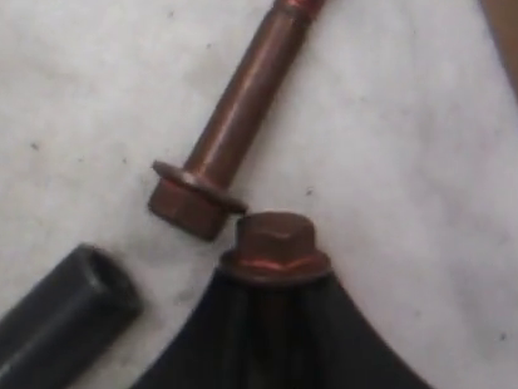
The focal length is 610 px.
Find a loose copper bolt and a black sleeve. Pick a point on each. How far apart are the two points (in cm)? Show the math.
Loose copper bolt: pixel (250, 92), depth: about 11.8 cm
Black sleeve: pixel (42, 345), depth: about 11.0 cm
Difference across the image: about 5.9 cm
Depth difference = 11.8 - 11.0 = 0.8 cm
Distance = sqrt(difference across the image^2 + depth difference^2) = sqrt(5.9^2 + 0.8^2) = 6.0 cm
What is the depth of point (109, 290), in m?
0.111
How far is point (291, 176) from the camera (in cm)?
12.9
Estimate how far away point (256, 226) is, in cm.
11.0
